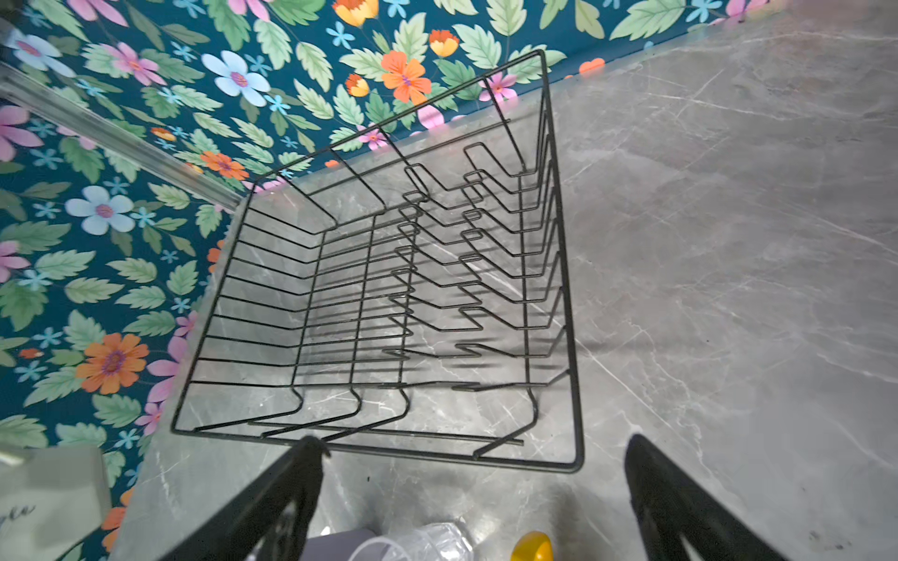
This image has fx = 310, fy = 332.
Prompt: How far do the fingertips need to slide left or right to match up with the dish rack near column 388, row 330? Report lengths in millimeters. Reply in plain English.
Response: The left/right displacement of the dish rack relative to the tool tip is 103 mm to the left.

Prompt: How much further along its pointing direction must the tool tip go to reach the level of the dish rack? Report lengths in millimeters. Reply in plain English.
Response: The approach depth from the fingertips to the dish rack is about 277 mm.

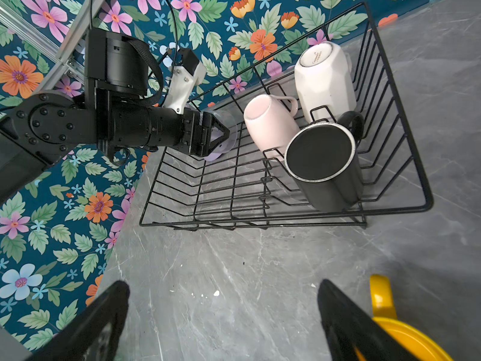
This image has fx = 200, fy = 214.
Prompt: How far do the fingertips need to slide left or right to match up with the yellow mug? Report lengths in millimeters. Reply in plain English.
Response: The left/right displacement of the yellow mug relative to the tool tip is 158 mm to the right.

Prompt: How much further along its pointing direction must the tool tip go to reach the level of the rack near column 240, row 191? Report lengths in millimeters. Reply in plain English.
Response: The approach depth from the fingertips to the rack is about 330 mm.

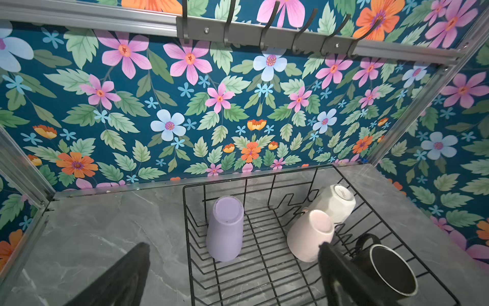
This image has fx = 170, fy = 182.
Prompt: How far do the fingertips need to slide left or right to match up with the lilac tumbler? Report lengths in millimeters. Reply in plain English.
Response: The left/right displacement of the lilac tumbler relative to the tool tip is 15 mm to the left.

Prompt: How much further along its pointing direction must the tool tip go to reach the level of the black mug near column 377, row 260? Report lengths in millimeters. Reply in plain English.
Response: The approach depth from the fingertips to the black mug near column 377, row 260 is about 142 mm.

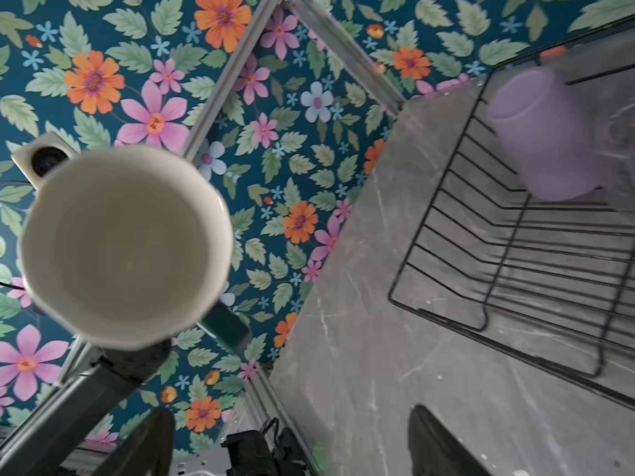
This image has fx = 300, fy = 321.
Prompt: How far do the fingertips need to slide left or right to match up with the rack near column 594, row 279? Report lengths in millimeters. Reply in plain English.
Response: The left/right displacement of the rack relative to the tool tip is 328 mm to the right.

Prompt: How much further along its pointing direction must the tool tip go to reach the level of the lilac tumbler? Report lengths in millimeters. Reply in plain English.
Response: The approach depth from the fingertips to the lilac tumbler is about 255 mm.

